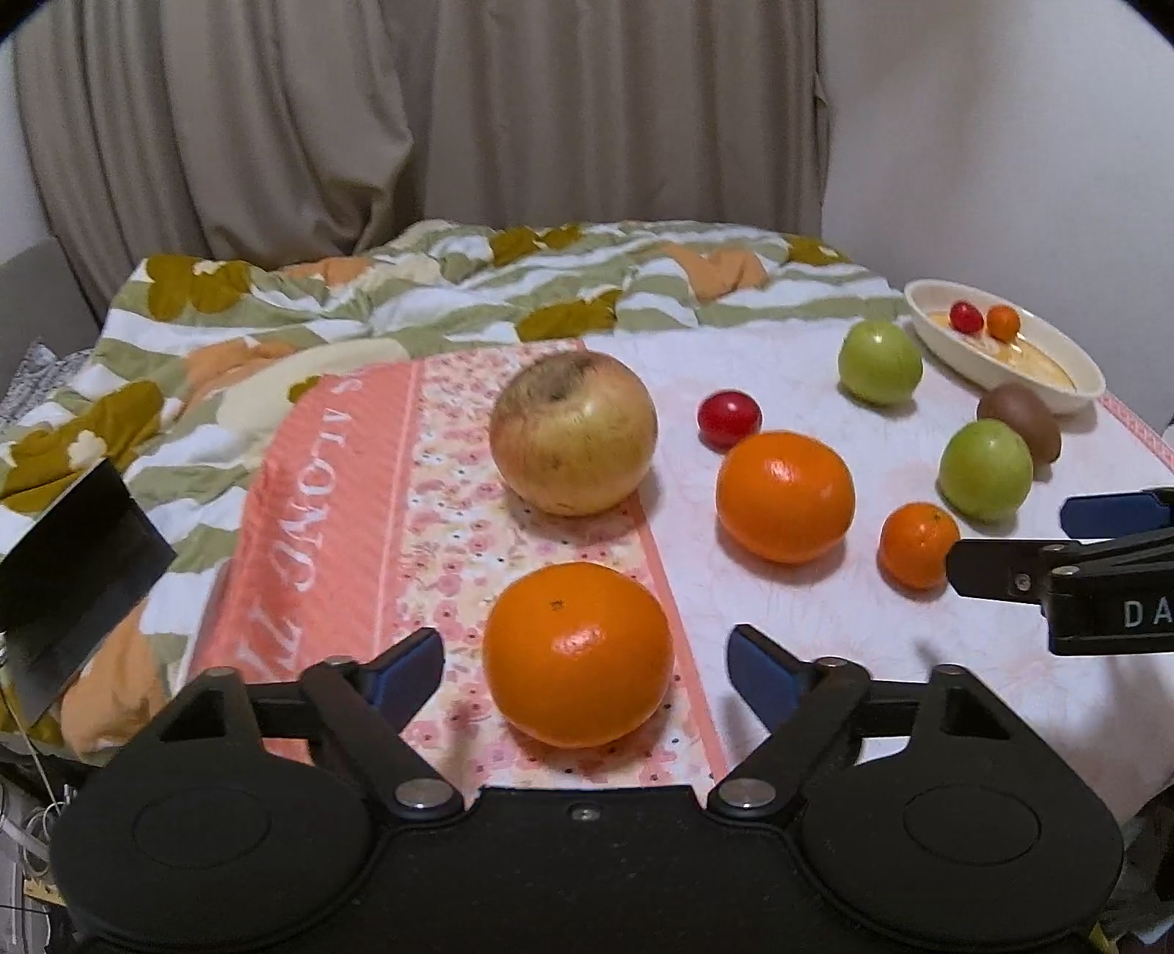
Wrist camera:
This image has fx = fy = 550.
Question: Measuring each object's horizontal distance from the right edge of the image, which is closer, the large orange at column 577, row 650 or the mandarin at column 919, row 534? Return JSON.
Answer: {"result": "the mandarin"}

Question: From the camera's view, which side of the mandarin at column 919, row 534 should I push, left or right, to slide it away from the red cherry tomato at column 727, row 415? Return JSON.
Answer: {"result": "left"}

